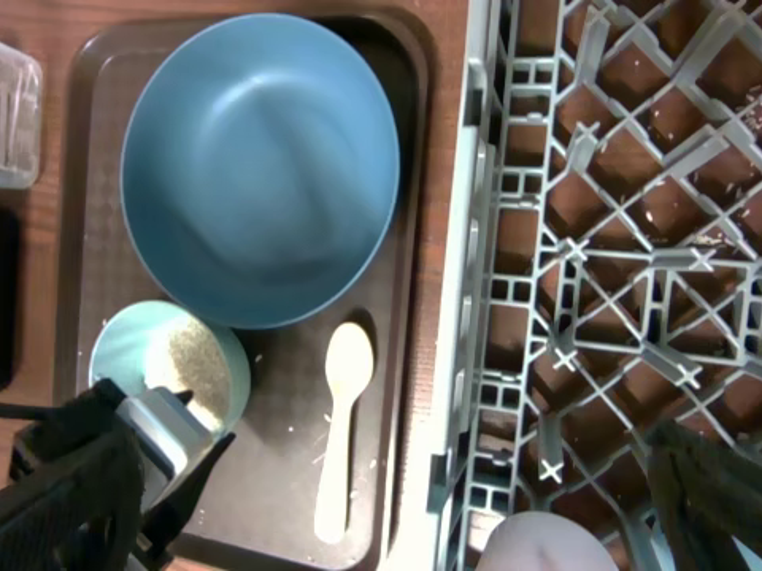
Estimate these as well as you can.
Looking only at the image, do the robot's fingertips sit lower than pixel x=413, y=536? No
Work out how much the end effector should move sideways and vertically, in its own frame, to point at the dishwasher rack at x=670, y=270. Right by 162 millimeters, down by 44 millimeters
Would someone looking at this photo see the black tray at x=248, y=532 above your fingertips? No
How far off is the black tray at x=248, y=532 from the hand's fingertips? About 351 millimeters
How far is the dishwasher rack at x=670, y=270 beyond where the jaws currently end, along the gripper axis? About 200 millimeters
